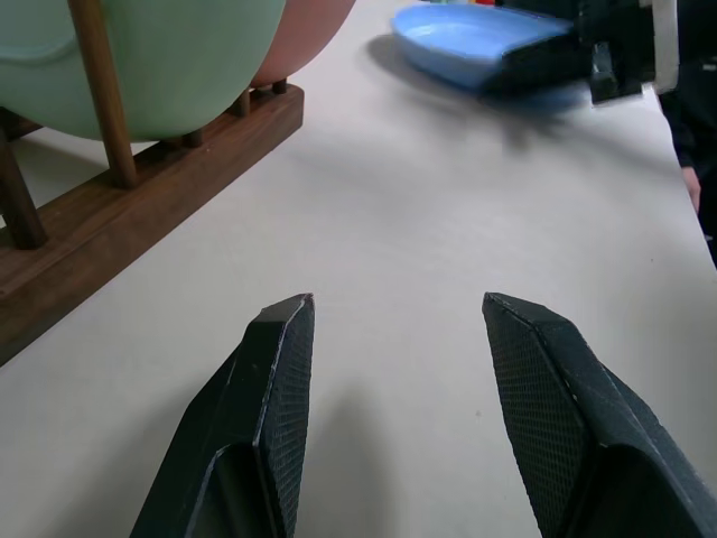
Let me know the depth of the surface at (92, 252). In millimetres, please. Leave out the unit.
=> 133
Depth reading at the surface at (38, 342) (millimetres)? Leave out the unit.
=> 125
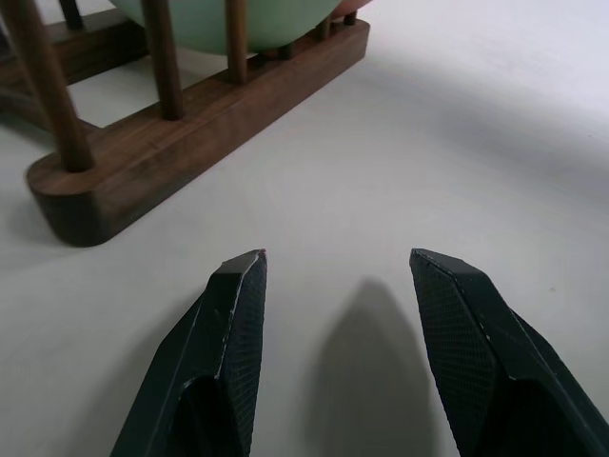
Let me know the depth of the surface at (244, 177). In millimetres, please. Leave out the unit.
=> 146
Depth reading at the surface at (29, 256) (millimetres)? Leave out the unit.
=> 110
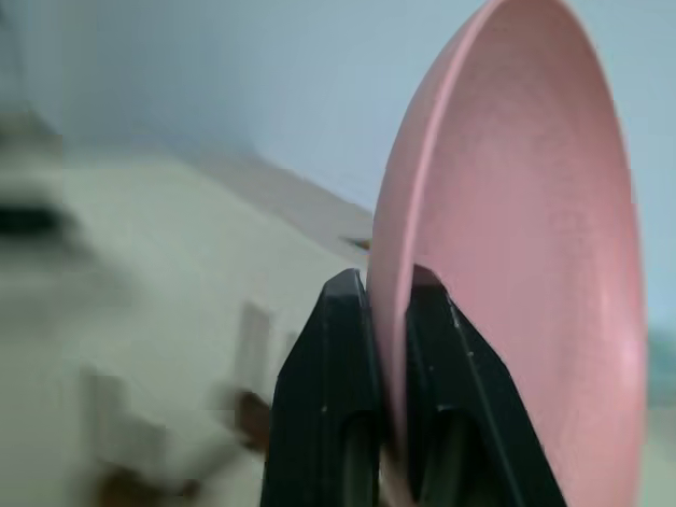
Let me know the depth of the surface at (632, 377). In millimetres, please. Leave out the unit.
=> 192
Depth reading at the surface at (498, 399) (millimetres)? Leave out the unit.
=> 61
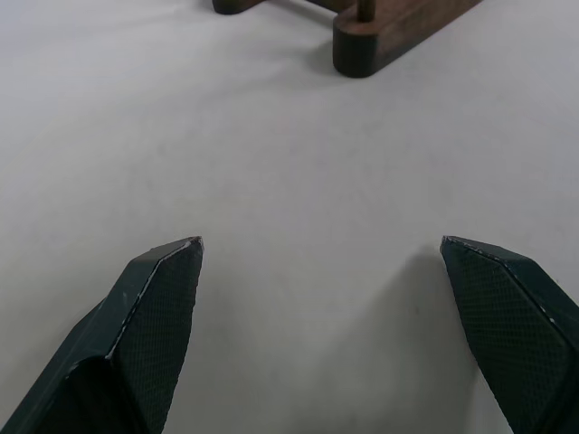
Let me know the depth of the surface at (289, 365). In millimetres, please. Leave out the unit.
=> 91
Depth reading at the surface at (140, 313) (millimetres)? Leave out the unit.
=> 64
